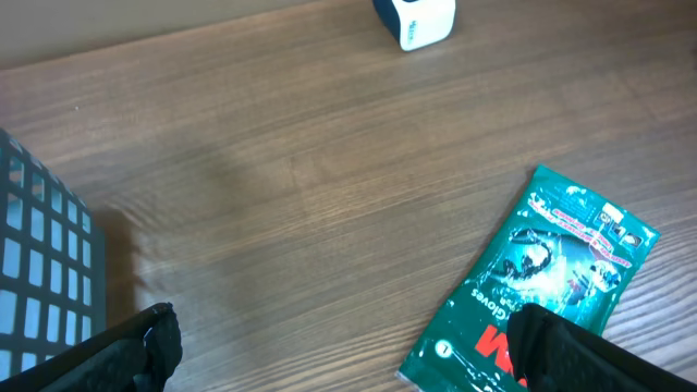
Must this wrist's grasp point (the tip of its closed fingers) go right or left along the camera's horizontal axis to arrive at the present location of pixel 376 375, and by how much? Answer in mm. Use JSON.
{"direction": "right", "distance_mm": 26}

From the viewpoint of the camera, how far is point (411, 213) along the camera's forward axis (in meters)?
0.402

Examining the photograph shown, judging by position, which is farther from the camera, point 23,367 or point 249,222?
point 249,222

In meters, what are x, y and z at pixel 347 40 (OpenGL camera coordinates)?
(-0.002, 0.235, -0.530)

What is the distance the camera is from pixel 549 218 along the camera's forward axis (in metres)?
0.385

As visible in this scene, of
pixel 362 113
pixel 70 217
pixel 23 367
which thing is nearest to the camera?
pixel 23 367

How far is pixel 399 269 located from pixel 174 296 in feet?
0.767

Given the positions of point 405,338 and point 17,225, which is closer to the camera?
point 17,225

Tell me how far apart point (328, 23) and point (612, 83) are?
0.421m

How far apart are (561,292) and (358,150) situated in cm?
26.7

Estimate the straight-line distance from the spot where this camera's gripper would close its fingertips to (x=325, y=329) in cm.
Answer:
27.0

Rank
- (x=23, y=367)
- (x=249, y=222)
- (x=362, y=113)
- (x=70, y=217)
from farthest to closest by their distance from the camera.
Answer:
(x=362, y=113) → (x=249, y=222) → (x=70, y=217) → (x=23, y=367)

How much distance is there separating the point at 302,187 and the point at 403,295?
0.167 m

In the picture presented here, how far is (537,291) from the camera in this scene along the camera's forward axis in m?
0.350

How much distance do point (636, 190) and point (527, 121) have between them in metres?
0.148

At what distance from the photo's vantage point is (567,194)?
398 millimetres

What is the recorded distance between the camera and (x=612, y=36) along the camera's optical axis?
0.534m

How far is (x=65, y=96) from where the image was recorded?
18.97 inches

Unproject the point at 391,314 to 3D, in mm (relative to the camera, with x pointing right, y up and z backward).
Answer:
(42, -117, -353)

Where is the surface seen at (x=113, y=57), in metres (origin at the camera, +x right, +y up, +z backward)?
(-0.347, 0.206, -0.516)

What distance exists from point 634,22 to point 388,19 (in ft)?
1.282

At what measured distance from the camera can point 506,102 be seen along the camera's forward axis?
475 mm

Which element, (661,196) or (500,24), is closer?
(661,196)

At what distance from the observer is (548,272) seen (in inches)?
14.11

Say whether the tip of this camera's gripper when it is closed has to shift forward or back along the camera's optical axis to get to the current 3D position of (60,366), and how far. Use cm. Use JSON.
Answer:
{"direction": "back", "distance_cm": 3.4}

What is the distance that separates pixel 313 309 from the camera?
355 mm

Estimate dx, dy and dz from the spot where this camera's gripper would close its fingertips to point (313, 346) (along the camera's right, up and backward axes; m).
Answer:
(-0.034, -0.111, -0.244)
